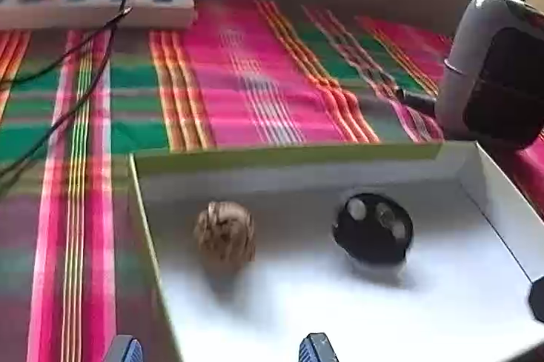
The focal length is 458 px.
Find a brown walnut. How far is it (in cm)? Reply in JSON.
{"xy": [224, 235], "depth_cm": 20.4}
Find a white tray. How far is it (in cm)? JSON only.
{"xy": [501, 201], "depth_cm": 27.0}
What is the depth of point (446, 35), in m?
0.641
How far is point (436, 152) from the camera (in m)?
0.277
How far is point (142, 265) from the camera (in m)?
0.213
